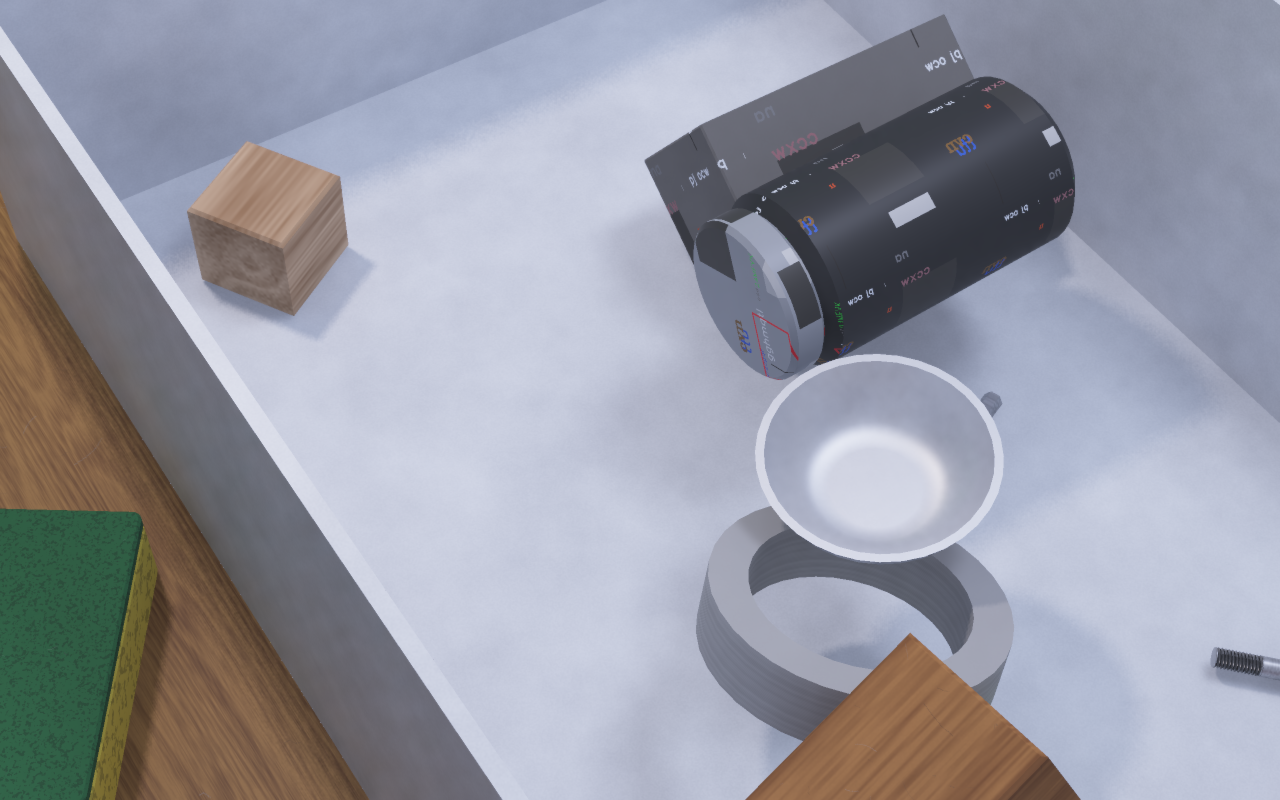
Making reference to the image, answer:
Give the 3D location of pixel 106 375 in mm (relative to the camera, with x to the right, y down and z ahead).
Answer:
(-215, -10, 721)

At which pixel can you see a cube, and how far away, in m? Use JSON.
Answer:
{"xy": [269, 227], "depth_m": 0.720}

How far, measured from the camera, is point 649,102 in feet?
2.750

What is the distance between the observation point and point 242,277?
0.744 meters

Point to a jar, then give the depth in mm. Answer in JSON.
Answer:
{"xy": [885, 227], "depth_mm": 644}

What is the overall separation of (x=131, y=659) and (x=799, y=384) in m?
0.256

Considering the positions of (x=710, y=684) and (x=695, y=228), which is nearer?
(x=710, y=684)

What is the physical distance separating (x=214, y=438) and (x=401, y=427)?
153 millimetres

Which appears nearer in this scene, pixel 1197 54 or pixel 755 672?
pixel 755 672

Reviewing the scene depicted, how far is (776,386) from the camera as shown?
2.428ft

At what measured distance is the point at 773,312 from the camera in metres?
0.641

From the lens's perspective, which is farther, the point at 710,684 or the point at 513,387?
the point at 513,387

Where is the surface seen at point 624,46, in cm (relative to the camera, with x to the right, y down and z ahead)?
(-0.7, -17.0, 86.1)

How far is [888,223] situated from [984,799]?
0.236 m

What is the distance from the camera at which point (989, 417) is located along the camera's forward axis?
0.615m

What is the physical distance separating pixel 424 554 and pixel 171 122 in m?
0.232

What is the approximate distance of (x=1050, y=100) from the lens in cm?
77.5

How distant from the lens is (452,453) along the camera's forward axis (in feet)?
2.336

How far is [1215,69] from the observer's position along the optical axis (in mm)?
684
